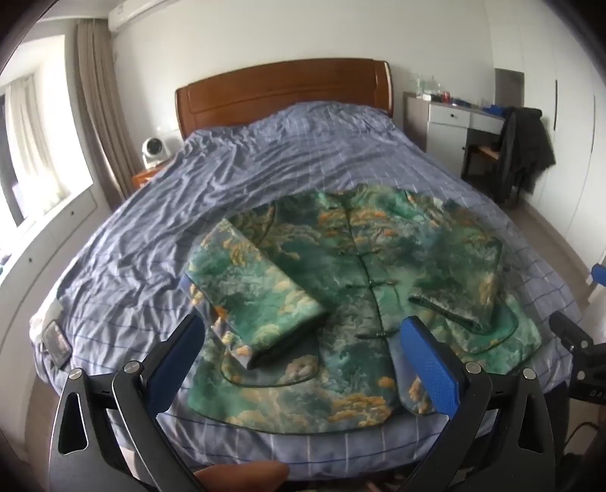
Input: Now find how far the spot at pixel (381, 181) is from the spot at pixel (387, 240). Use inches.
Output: Roughly 14 inches.
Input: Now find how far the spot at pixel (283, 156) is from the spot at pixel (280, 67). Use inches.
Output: Roughly 42 inches.
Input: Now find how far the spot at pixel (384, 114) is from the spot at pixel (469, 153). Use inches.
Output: Roughly 46 inches.
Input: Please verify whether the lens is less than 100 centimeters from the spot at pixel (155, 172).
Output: no
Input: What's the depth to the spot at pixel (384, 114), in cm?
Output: Roughly 134 centimeters from the viewpoint.
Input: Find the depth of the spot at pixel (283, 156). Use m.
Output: About 1.10 meters from the camera.
